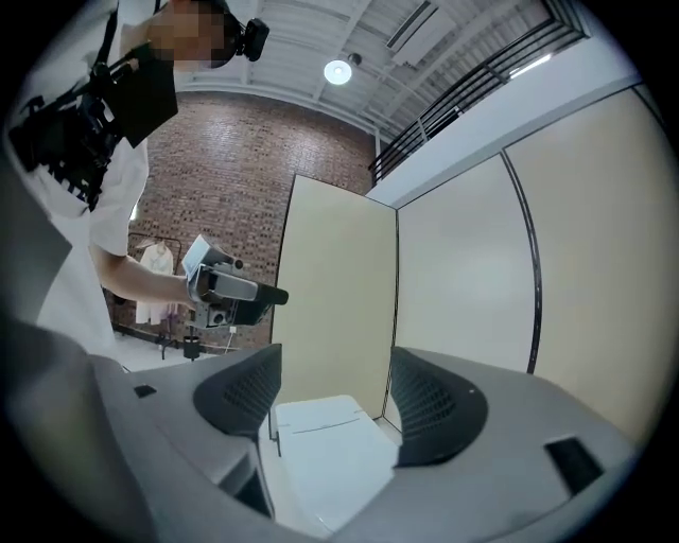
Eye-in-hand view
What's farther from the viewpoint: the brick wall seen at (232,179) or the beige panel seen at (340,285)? The brick wall.
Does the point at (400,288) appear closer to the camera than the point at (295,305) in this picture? No.
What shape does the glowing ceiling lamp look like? Round
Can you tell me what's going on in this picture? A fisheye view past a gripper's open black-padded fingers shows a white object below, tall pale panels, a brick wall, and a person in a white shirt wearing camera gear with a handheld device at their hand.
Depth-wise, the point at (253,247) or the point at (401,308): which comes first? The point at (401,308).
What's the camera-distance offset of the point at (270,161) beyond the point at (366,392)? Approximately 146.6 cm.
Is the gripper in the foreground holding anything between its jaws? No, nothing
